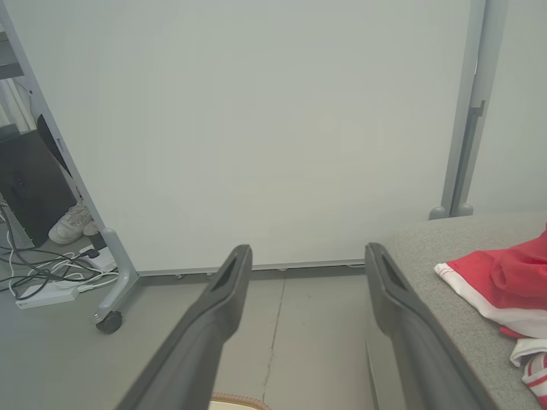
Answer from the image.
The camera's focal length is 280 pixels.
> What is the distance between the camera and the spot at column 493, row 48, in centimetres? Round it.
about 55 cm
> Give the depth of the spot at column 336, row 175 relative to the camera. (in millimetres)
about 714 mm
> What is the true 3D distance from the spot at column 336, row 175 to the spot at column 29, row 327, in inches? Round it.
about 41 in
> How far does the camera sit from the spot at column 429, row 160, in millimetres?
about 668 mm
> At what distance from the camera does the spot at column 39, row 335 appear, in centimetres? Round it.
about 85 cm
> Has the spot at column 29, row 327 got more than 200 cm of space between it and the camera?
no
